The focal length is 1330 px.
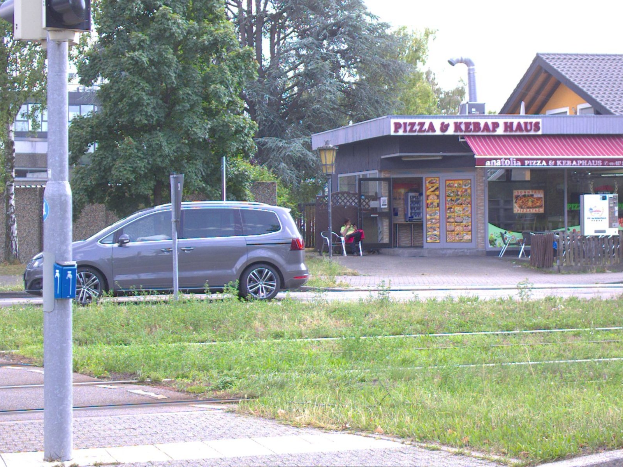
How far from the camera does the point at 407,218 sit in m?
41.0

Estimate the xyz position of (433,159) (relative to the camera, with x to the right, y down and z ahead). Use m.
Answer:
(3.58, -2.14, 39.03)

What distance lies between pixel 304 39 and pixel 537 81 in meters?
17.7

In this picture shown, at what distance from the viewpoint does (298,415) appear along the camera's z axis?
9.07 metres

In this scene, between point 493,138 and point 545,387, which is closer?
point 545,387

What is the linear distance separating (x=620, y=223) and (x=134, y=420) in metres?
25.9

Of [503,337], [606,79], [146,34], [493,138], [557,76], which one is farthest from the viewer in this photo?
[557,76]

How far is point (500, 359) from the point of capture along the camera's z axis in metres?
13.0

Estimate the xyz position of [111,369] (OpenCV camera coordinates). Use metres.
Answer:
(-1.84, 1.25, 12.30)

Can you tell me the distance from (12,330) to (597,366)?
686 centimetres

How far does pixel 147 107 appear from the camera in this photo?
3228cm

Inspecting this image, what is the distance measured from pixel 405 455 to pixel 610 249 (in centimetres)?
2666

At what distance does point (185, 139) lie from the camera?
107ft

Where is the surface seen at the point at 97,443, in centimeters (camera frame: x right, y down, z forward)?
(-131, 128, 821)

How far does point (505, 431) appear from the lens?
8.20m

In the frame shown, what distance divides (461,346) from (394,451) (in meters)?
6.60

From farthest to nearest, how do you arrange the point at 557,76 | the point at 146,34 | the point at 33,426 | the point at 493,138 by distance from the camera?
the point at 557,76 → the point at 493,138 → the point at 146,34 → the point at 33,426

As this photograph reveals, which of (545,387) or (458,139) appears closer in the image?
(545,387)

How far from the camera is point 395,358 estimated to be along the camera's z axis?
41.9ft

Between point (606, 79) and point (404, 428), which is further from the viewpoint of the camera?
point (606, 79)

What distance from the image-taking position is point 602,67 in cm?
4874

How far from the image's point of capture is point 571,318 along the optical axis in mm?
16765

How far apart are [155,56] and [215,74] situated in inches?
95.5
